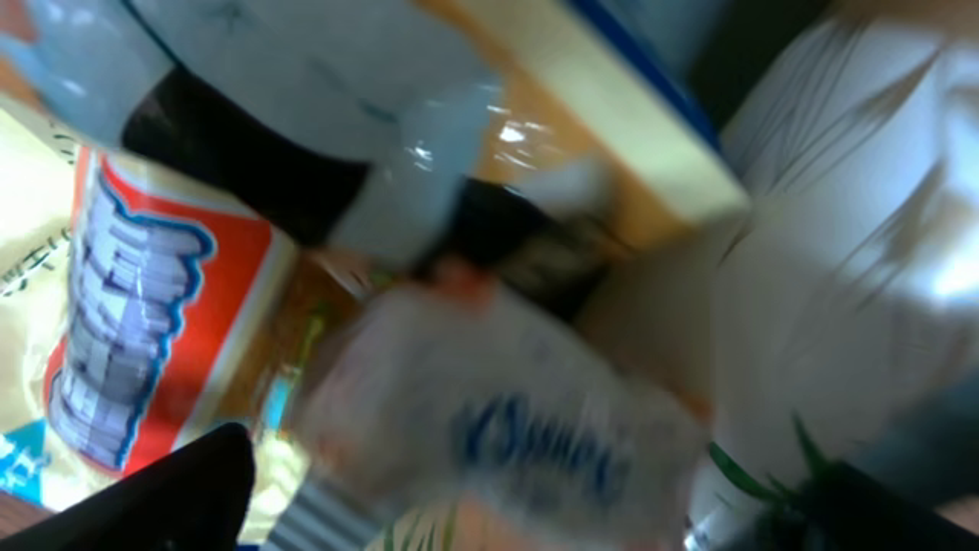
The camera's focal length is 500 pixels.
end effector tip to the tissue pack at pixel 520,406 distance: 3 cm.
